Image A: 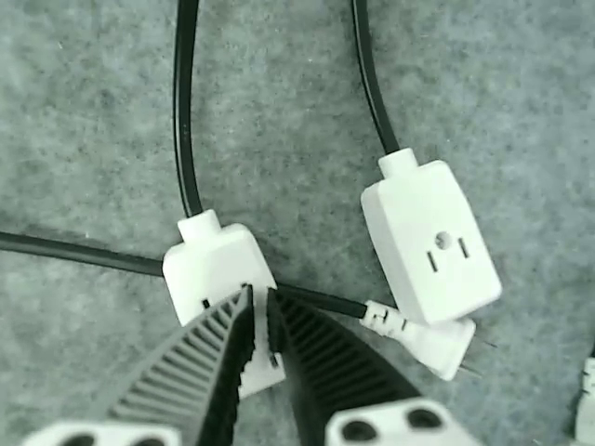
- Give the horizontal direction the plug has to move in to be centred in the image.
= left
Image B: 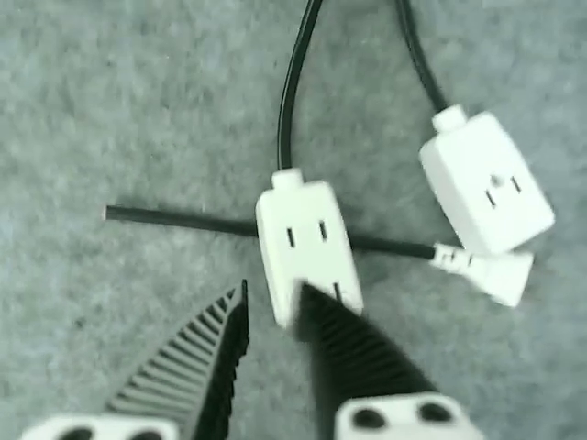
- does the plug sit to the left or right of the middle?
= right
